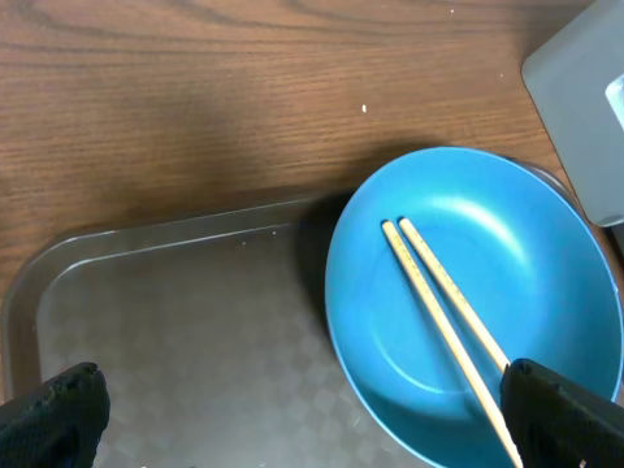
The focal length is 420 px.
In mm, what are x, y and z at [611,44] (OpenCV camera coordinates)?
(226, -143, 321)

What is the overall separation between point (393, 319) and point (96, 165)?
0.225 metres

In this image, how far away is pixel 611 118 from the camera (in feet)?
1.084

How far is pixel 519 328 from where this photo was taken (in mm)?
309

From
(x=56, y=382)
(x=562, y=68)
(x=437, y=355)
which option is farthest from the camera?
(x=562, y=68)

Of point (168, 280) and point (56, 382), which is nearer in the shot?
point (56, 382)

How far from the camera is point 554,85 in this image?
1.213 ft

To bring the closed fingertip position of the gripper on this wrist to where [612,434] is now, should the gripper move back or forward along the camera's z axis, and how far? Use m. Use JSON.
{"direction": "back", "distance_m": 0.029}

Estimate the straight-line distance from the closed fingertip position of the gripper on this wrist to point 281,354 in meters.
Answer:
0.177

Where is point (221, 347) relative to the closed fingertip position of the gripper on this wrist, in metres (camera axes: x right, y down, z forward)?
(-0.052, 0.036, 0.163)

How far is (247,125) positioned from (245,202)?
6.2 centimetres

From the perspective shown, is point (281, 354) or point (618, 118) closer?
point (281, 354)

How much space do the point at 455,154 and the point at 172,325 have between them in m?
0.216

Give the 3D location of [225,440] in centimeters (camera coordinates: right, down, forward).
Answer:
(-5.1, 12.0, 24.3)

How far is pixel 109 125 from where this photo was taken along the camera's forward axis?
0.289 m

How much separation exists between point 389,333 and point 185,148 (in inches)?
7.51

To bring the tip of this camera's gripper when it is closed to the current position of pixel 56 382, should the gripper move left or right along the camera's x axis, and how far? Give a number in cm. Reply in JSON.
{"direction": "left", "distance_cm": 4.7}

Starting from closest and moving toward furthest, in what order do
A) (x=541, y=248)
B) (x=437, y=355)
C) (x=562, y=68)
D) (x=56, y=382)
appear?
(x=56, y=382)
(x=437, y=355)
(x=541, y=248)
(x=562, y=68)

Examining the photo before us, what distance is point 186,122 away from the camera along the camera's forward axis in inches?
11.94

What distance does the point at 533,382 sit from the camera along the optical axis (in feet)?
0.284

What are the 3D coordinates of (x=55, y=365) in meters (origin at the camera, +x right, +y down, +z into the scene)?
(-0.145, 0.075, 0.233)

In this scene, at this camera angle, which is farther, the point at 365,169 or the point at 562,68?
the point at 562,68

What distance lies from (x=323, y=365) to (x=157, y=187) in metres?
0.161

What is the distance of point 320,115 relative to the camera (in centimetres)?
33.3

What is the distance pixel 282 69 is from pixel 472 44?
189mm

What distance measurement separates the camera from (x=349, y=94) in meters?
0.346

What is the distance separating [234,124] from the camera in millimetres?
312
